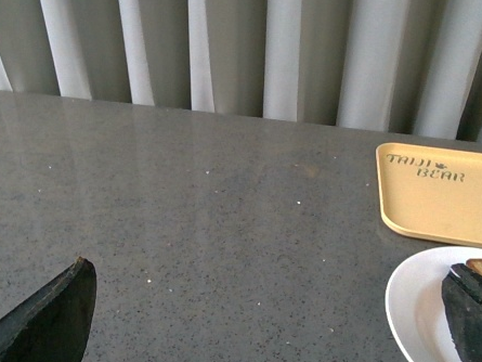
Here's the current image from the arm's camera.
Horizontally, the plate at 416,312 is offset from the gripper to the right.
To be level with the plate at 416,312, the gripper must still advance 19 cm.
